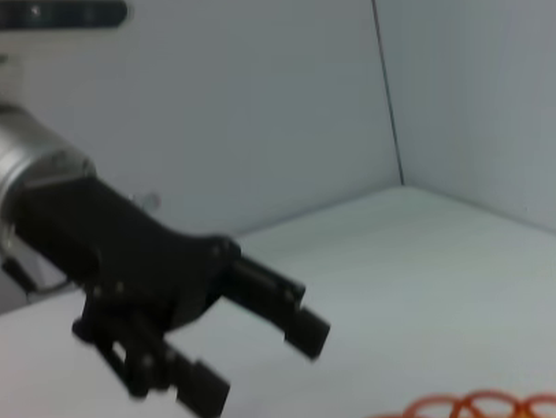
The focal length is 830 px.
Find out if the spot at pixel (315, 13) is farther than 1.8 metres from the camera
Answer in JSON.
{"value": false}
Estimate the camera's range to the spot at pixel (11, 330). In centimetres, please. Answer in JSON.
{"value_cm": 73.6}
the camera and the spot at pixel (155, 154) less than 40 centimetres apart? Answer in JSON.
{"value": false}
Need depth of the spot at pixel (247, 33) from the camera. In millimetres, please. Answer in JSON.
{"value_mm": 805}
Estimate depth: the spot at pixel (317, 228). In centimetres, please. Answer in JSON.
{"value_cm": 82.5}
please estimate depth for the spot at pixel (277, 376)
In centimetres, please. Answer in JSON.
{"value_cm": 55.9}
